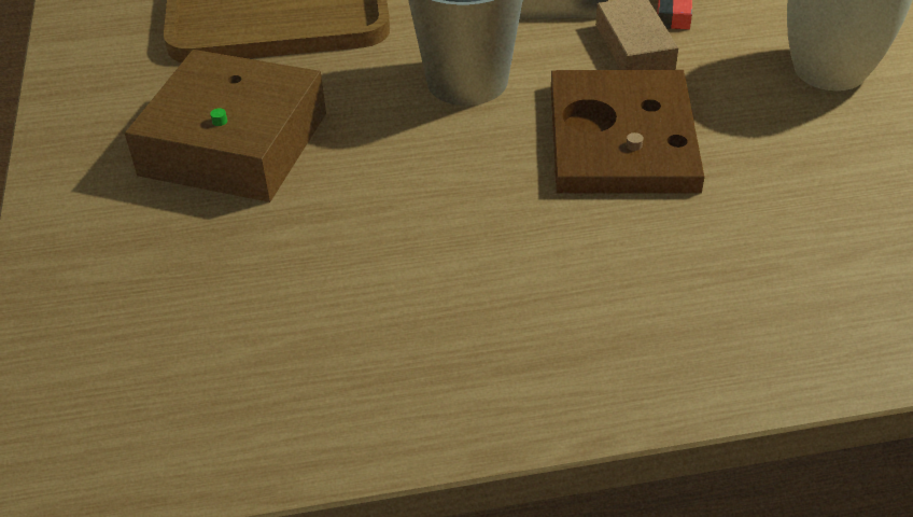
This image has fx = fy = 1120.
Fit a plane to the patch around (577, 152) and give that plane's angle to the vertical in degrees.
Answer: 90
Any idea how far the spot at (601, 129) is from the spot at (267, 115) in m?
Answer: 0.23
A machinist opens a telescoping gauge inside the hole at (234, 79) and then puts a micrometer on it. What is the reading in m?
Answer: 0.01
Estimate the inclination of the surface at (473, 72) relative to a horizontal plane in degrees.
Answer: 82
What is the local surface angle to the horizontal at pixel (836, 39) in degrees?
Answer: 82
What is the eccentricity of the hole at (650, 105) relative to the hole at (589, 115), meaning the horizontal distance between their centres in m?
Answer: 0.04
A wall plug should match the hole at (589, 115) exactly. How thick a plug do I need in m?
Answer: 0.04
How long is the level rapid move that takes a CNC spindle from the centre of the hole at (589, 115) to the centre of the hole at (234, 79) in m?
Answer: 0.25
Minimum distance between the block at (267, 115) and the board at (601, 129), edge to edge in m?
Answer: 0.16
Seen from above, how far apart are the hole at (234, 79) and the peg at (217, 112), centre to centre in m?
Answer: 0.05
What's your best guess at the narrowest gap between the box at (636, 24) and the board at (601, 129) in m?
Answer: 0.01
